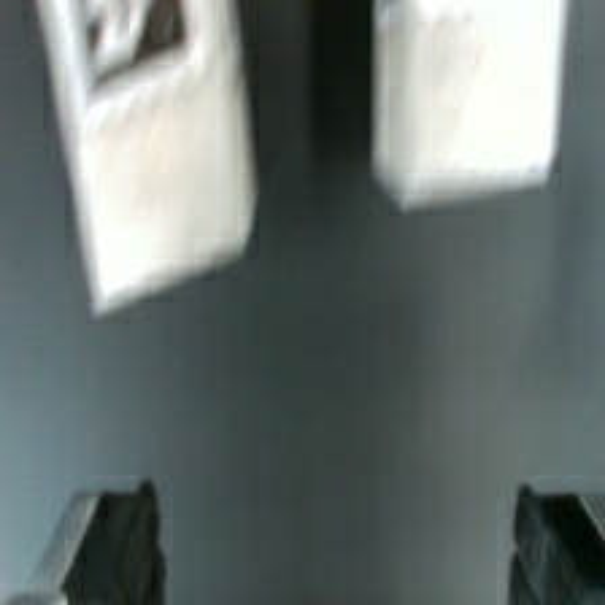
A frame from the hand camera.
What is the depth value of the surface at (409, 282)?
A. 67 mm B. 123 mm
B. 123 mm
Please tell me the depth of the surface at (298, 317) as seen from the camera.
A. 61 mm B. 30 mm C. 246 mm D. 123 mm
D. 123 mm
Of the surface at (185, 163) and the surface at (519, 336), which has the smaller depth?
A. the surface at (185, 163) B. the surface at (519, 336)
A. the surface at (185, 163)
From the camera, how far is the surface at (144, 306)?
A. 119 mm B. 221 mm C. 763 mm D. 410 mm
A. 119 mm
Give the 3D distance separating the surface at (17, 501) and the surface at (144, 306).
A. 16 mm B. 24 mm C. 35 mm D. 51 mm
D. 51 mm
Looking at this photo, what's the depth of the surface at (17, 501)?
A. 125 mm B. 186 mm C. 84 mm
A. 125 mm
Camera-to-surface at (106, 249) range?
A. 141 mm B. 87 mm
B. 87 mm
